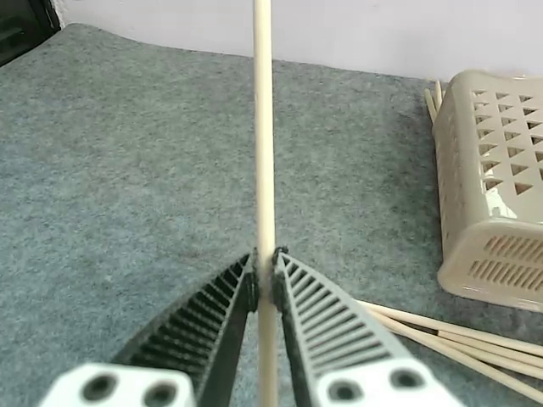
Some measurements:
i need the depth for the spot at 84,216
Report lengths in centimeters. 30.1 cm
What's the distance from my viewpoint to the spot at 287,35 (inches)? 18.0 in
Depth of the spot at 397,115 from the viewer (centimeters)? 38.8 cm
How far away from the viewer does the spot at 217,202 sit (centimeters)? 30.9 cm
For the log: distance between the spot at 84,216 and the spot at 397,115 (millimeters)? 304 mm
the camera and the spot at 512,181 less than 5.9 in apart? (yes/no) no
